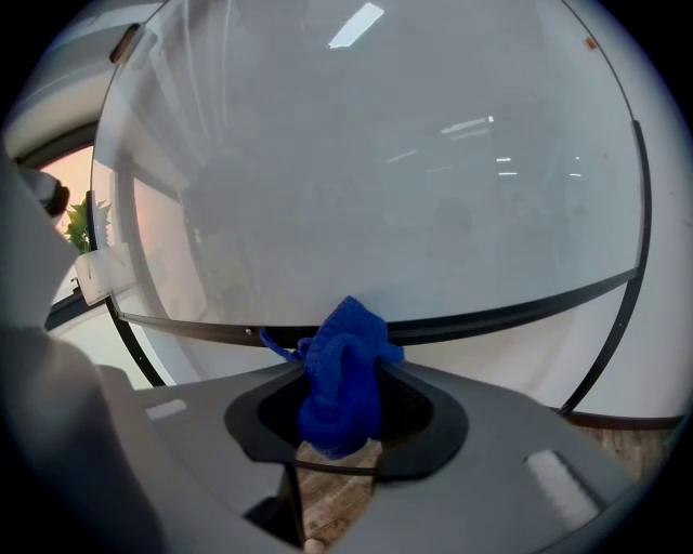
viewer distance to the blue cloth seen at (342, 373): 8.8 centimetres.
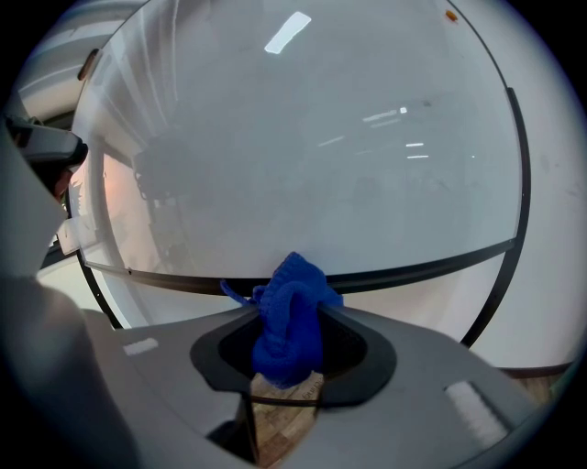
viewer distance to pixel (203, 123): 8.0 centimetres.
